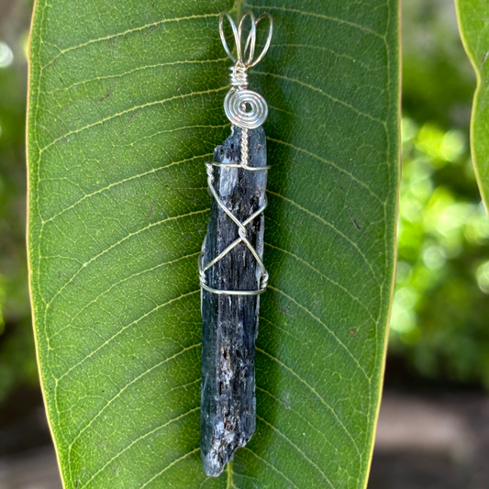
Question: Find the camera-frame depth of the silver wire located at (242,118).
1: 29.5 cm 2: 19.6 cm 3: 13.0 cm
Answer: 3: 13.0 cm

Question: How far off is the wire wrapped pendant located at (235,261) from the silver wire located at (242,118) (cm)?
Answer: 2.3 cm

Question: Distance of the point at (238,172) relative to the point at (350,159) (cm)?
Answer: 1.9 cm

